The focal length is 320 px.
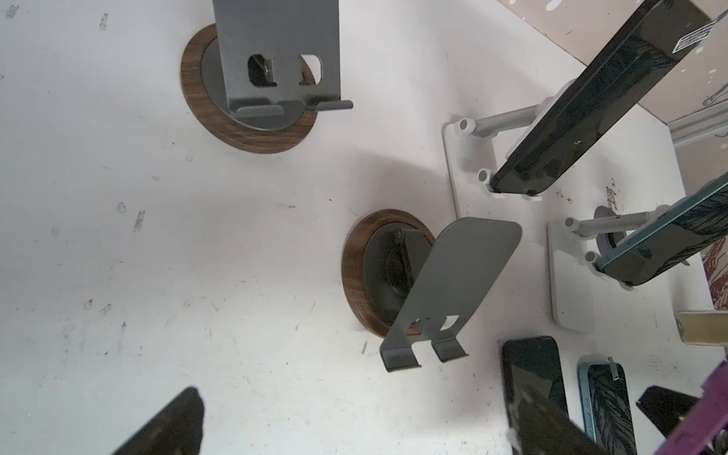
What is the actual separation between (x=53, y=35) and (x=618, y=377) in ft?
1.78

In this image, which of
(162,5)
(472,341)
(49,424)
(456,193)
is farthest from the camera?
(456,193)

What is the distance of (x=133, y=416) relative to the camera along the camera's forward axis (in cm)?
15.9

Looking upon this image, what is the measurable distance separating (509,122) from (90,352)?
0.32 meters

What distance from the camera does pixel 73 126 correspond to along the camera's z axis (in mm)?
170

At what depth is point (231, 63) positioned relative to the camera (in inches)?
6.23

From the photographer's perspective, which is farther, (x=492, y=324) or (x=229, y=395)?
(x=492, y=324)

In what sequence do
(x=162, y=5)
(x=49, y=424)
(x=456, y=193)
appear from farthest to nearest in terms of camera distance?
(x=456, y=193), (x=162, y=5), (x=49, y=424)

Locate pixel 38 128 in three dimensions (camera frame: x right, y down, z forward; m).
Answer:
(-0.170, -0.048, 0.162)

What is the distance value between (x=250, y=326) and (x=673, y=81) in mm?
812

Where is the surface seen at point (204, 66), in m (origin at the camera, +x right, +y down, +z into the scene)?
(-0.103, -0.097, 0.202)

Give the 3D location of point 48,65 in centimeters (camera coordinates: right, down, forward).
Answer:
(-17.3, -8.3, 16.9)

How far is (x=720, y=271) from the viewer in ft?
2.02

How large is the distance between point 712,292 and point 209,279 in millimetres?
860

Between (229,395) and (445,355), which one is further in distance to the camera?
(445,355)

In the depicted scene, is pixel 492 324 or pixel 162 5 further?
pixel 492 324

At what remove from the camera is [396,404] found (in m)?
0.23

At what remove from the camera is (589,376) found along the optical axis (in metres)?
0.34

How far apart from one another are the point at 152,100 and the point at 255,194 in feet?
0.26

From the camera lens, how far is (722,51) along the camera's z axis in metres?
0.54

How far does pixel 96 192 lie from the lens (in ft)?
0.56

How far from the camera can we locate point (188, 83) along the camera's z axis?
0.652 feet

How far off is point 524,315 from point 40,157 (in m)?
0.38
